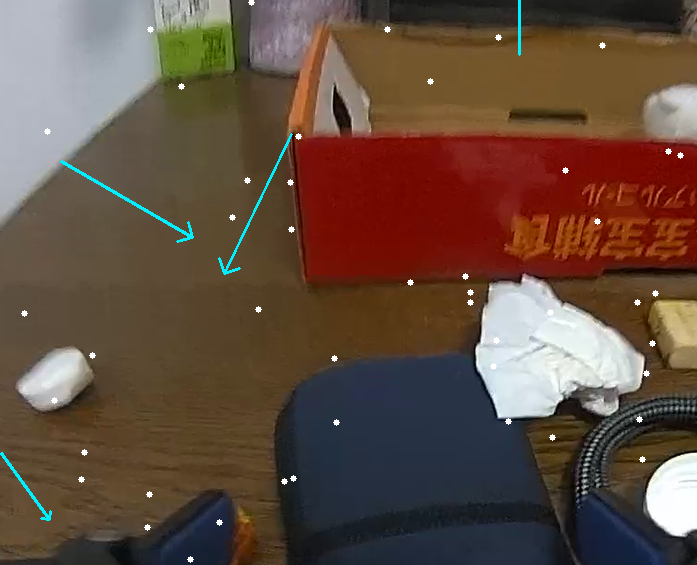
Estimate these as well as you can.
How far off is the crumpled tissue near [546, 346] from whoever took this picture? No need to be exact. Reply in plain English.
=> The range from the camera to the crumpled tissue near [546, 346] is 0.21 metres.
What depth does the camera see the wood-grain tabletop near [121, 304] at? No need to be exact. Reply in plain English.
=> The image puts the wood-grain tabletop near [121, 304] at a depth of 0.30 metres.
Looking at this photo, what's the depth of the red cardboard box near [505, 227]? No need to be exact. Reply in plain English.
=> Judging by eye, the red cardboard box near [505, 227] is 0.28 metres from the camera.
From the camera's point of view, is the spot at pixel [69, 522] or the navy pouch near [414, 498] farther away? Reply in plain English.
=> Between the navy pouch near [414, 498] and the spot at pixel [69, 522], the object deeper in the scene is the spot at pixel [69, 522].
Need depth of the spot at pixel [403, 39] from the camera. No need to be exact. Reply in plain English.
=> Looking through the camera, the spot at pixel [403, 39] is about 0.46 metres away.
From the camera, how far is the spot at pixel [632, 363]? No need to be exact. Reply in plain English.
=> The camera sees the spot at pixel [632, 363] at a depth of 0.22 metres.
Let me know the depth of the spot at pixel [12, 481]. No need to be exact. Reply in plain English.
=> Along the camera's viewing axis, the spot at pixel [12, 481] is 0.21 metres out.
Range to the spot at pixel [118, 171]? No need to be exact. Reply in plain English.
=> From the viewpoint of this photo, the spot at pixel [118, 171] is 0.43 metres away.
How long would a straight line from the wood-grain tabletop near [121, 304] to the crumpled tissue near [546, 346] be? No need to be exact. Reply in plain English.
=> A string stretched from the wood-grain tabletop near [121, 304] to the crumpled tissue near [546, 346] would measure 0.19 metres.
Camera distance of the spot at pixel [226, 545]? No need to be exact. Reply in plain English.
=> The camera is separated from the spot at pixel [226, 545] by 0.13 metres.
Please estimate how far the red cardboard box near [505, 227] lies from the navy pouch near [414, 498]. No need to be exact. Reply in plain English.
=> A straight line from the red cardboard box near [505, 227] to the navy pouch near [414, 498] would be 0.15 metres long.
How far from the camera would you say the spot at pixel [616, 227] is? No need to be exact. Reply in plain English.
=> From the lens, the spot at pixel [616, 227] is about 0.28 metres away.
